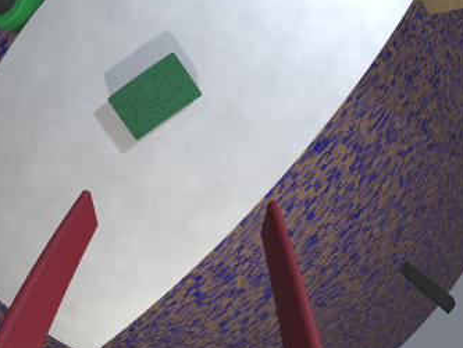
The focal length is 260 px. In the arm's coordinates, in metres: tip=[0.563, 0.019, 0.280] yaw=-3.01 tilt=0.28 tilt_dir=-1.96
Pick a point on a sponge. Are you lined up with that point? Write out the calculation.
Sponge: at (155, 96)
Going straight down, the gripper lands at: (171, 129)
Error right in the image ≈ -0.024 m
Error up in the image ≈ 0.049 m
Image right, in the arm's axes = (cos(yaw), sin(yaw)) = (cos(-3.01), sin(-3.01)) = (-0.991, -0.131)
Image up, in the arm's axes = (-sin(yaw), cos(yaw)) = (0.131, -0.991)
Move = error right · image right + error up · image up = -0.024 · (-0.991, -0.131) + 0.049 · (0.131, -0.991) = (0.030, -0.045) m
Target = tip + move = (0.563, 0.019) + (0.030, -0.045) = (0.593, -0.026) m
Distance to move = √(0.030² + (-0.045)²) = 0.054 m
Lined up (within 0.02 m)? 0.054 ≥ 0.02, so no
